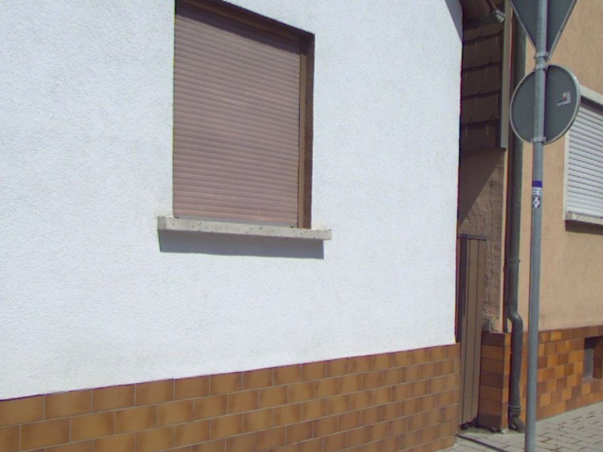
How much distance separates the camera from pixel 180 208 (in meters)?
3.75

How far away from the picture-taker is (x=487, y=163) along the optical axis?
21.3 feet

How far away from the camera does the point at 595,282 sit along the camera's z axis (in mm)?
7807

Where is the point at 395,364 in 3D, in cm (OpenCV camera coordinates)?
(68, 98, 496)

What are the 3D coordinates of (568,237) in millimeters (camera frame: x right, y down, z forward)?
(2764, 122, 7289)

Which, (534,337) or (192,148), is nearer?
(192,148)

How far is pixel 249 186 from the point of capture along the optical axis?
411 cm

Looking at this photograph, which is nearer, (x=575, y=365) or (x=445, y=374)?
(x=445, y=374)

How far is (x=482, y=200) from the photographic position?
21.5 feet

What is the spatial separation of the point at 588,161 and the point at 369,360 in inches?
172

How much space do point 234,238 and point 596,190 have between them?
18.2 ft

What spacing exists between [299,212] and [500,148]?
274 cm

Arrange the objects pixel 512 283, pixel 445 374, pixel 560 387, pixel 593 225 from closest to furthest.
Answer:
pixel 445 374 → pixel 512 283 → pixel 560 387 → pixel 593 225

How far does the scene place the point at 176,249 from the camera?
3.63 meters

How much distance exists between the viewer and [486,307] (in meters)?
6.37

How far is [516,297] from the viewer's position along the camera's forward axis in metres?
6.28

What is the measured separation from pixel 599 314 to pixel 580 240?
99 cm

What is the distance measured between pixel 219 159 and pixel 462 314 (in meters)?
2.98

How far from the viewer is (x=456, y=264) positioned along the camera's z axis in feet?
18.6

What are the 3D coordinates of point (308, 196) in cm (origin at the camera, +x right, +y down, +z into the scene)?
(4, -18, 445)

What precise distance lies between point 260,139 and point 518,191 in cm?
305

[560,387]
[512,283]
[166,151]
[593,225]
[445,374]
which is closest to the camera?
[166,151]

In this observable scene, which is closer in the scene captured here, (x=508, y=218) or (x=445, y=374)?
(x=445, y=374)
